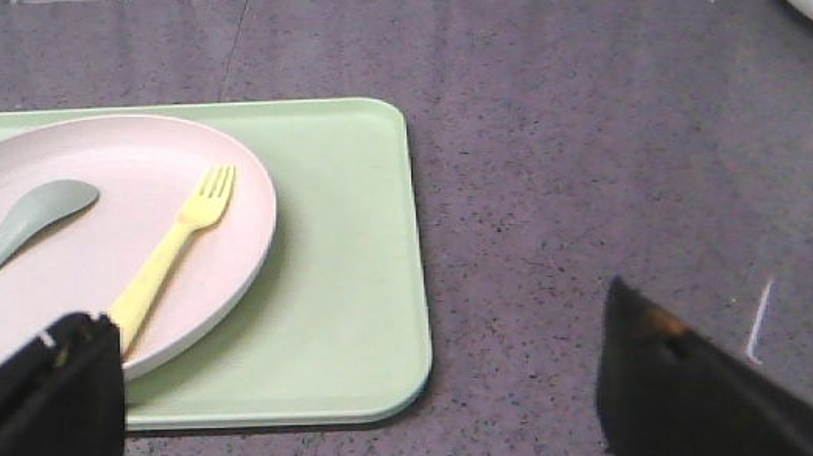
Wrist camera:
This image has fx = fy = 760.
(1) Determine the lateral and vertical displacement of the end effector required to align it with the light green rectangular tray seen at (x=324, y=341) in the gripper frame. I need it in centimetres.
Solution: left by 1.2, down by 14.9
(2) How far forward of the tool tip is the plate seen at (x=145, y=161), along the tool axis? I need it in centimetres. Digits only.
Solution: 36.1
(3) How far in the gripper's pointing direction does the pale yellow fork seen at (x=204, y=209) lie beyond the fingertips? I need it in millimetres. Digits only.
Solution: 313
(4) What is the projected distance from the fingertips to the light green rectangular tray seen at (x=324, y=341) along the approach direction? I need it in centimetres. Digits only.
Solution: 22.3
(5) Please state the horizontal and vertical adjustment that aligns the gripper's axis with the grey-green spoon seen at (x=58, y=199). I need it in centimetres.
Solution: left by 17.1, down by 11.5
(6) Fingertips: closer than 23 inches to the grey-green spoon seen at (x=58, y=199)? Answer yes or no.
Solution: yes
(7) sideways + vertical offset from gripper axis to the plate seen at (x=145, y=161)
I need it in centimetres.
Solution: left by 13.0, down by 10.8
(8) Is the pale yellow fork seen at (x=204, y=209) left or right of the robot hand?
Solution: left
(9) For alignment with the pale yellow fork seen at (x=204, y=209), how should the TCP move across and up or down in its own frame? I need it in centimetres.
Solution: left by 8.5, down by 12.0
